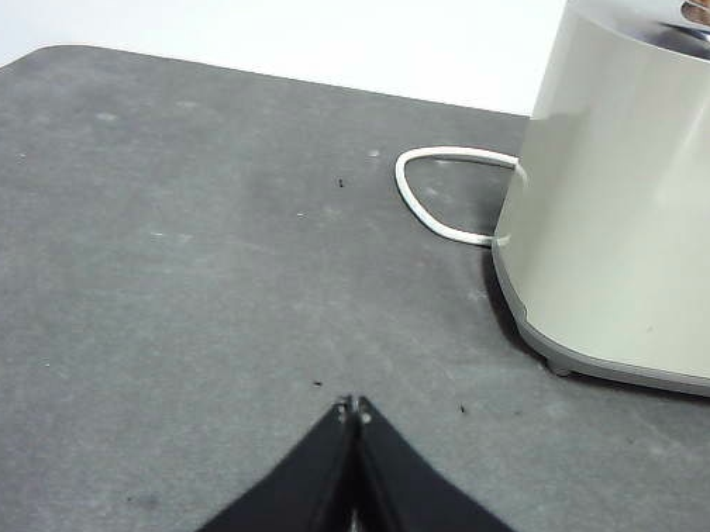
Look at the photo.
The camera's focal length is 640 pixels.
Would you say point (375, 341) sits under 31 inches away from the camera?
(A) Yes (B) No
(A) Yes
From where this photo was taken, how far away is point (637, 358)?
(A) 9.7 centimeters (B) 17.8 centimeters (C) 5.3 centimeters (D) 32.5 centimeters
(D) 32.5 centimeters
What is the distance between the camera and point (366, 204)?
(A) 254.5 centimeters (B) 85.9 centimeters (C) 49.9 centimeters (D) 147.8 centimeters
(C) 49.9 centimeters
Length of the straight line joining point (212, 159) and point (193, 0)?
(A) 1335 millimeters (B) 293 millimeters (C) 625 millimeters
(B) 293 millimeters
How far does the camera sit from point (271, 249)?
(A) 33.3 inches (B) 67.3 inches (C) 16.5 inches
(C) 16.5 inches
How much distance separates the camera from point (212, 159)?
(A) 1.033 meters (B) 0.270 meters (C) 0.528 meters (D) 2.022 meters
(C) 0.528 meters
